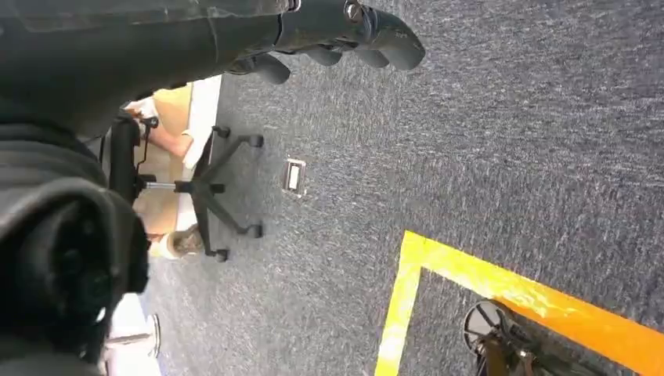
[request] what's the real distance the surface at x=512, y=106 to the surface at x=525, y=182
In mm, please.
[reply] The distance from the surface at x=512, y=106 to the surface at x=525, y=182 is 105 mm.
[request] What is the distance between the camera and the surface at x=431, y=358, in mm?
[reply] The estimated depth of the surface at x=431, y=358 from the camera is 546 mm.
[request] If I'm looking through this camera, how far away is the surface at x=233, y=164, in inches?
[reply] The distance from the camera to the surface at x=233, y=164 is 42.9 in.
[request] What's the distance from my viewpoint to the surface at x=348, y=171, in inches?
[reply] In camera coordinates, the surface at x=348, y=171 has a depth of 27.4 in.
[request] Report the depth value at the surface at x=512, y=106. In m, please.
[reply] From the lens, the surface at x=512, y=106 is about 0.460 m away.
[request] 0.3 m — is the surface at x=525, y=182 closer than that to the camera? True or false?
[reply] false
